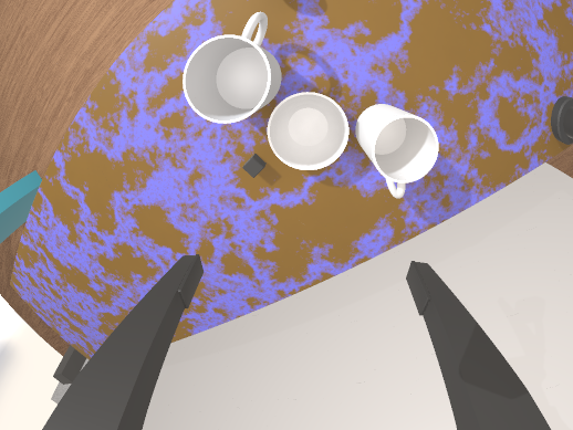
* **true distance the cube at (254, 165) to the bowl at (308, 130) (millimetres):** 85
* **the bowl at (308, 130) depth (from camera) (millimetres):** 351
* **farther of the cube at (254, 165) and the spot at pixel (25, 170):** spot at pixel (25, 170)
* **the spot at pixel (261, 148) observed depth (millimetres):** 372
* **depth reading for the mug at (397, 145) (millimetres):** 349
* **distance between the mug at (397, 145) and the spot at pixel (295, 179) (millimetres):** 155
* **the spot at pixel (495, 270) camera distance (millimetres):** 506
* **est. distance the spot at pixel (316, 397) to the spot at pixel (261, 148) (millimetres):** 574
